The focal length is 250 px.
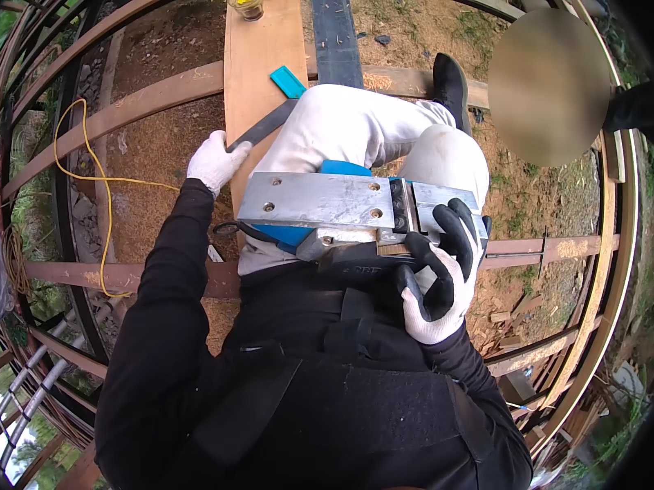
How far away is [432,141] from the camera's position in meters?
0.337

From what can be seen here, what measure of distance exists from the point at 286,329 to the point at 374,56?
169.4 cm

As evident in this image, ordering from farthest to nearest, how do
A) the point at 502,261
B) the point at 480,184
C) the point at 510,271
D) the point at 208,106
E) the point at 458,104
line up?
the point at 510,271 → the point at 208,106 → the point at 502,261 → the point at 458,104 → the point at 480,184

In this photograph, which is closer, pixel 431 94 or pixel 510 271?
pixel 431 94

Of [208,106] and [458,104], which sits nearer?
[458,104]

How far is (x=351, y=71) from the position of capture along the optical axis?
45.9 centimetres

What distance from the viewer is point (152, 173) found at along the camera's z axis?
1.430 m

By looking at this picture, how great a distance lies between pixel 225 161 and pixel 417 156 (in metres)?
0.333

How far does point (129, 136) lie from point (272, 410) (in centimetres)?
216.8

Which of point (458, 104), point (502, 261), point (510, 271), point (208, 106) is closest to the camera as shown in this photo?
point (458, 104)

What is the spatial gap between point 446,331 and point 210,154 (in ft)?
1.535

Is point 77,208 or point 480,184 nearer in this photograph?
point 480,184

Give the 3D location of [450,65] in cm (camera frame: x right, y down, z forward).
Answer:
(32.1, -44.4, 45.2)

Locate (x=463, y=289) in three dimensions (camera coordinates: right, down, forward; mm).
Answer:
(135, 44, 220)

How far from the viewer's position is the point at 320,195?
0.882 feet

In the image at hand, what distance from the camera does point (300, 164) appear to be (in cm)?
33.0

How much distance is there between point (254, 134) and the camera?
0.475 metres

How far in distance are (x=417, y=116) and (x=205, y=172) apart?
42.4 cm

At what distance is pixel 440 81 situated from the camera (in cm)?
49.8

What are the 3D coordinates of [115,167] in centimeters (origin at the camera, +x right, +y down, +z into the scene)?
(-171.3, -63.9, 142.8)

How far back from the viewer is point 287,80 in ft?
1.455

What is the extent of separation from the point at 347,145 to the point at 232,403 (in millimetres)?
334

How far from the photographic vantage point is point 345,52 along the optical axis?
0.449 meters
